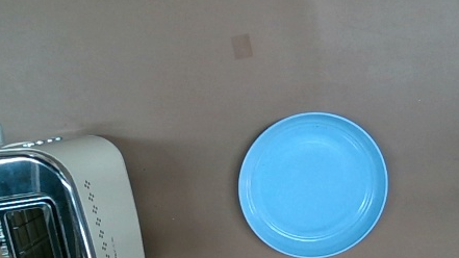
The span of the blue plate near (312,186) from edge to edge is 0.20 metres.
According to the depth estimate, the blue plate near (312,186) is 0.55 metres from the camera.
